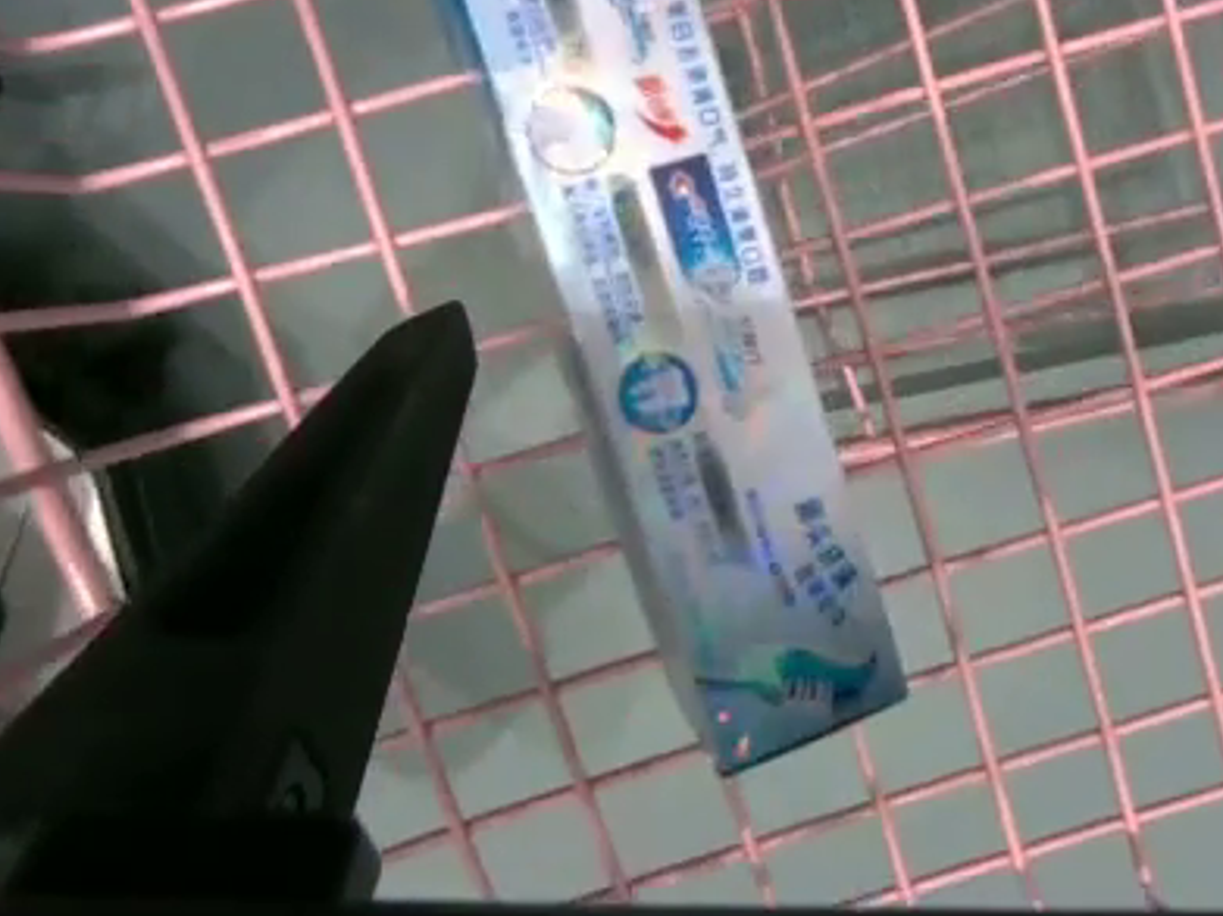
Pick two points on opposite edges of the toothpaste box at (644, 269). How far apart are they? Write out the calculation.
Real span ≈ 3.2 cm
Opposite edges: (561, 295), (767, 232)
Span in pixels = √((767 − 561)² + (295 − 232)²) = 215 px
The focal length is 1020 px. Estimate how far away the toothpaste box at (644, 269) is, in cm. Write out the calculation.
Distance from the camera = focal length × real span / span in pixels = 1020 × 3.2 / 215 = 15.2 cm
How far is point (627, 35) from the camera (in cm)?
14.8
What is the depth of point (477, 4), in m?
0.142
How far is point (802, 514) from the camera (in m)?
0.157
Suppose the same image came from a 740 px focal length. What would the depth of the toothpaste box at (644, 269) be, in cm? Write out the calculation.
Distance from the camera = focal length × real span / span in pixels = 740 × 3.2 / 215 = 11.0 cm
